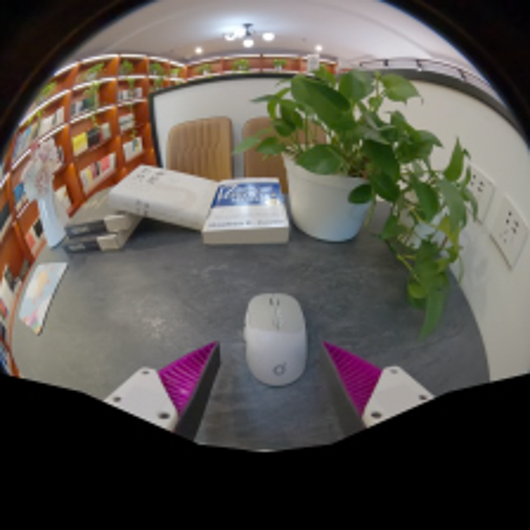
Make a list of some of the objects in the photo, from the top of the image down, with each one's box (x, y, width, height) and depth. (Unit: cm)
- wooden chair: [166, 116, 66, 64]; 102.8 cm
- wooden chair: [241, 116, 86, 78]; 84.0 cm
- white vase: [284, 156, 85, 85]; 29.7 cm
- white book: [109, 166, 109, 64]; 34.4 cm
- white book: [201, 177, 88, 67]; 35.5 cm
- white computer mouse: [244, 293, 64, 93]; 18.8 cm

